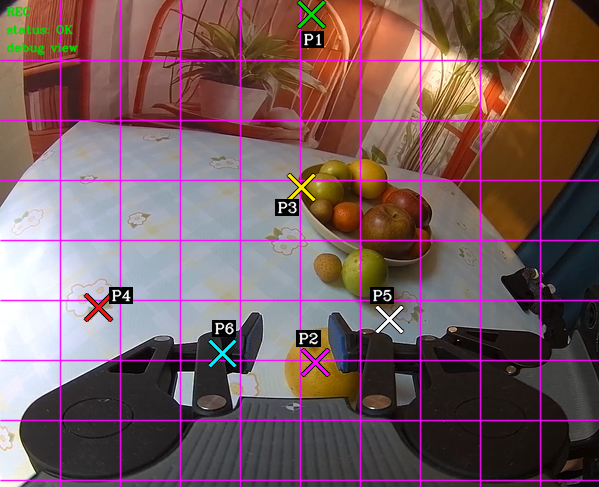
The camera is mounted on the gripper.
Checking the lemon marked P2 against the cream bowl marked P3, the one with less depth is the lemon.
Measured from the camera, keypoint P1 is 0.378 m away.
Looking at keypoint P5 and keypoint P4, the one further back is keypoint P5.
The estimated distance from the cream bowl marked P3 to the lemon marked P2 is 0.232 m.
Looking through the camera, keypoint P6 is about 0.084 m away.
